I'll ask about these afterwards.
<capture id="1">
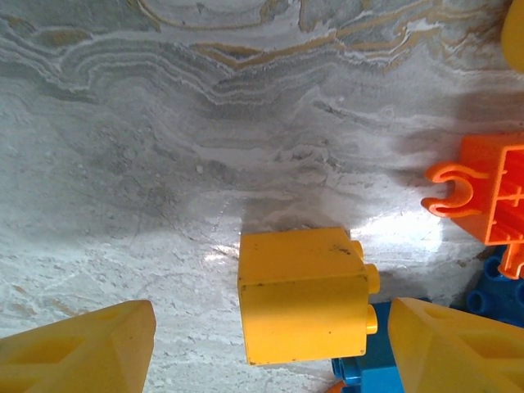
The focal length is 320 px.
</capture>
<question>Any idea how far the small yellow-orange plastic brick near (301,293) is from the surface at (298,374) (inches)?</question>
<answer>2.9 in.</answer>
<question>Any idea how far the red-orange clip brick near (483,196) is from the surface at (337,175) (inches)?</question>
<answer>1.8 in.</answer>
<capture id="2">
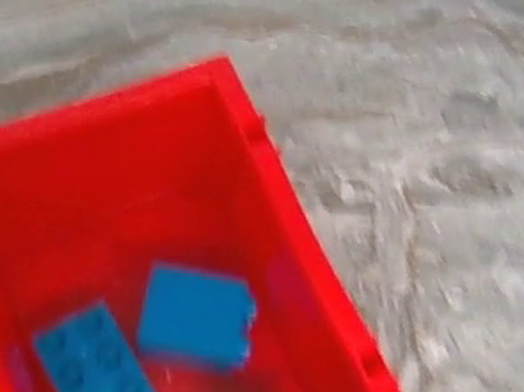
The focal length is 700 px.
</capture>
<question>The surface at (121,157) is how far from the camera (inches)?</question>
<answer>10.6 in.</answer>
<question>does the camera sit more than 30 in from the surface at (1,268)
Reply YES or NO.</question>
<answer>NO.</answer>
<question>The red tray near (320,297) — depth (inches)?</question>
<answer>8.9 in.</answer>
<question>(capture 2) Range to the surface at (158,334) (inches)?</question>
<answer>10.2 in.</answer>
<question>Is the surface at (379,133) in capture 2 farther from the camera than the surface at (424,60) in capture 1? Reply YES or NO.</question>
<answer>YES.</answer>
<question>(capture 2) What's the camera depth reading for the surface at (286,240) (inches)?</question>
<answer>9.3 in.</answer>
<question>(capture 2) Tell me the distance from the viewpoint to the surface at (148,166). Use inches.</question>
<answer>11.1 in.</answer>
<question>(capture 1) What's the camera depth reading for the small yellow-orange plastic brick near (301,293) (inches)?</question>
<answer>3.7 in.</answer>
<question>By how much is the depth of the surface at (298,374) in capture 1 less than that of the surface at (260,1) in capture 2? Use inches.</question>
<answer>8.9 in.</answer>
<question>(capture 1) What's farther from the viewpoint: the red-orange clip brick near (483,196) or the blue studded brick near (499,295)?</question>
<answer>The blue studded brick.</answer>
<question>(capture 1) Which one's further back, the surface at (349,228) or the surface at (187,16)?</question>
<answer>The surface at (349,228).</answer>
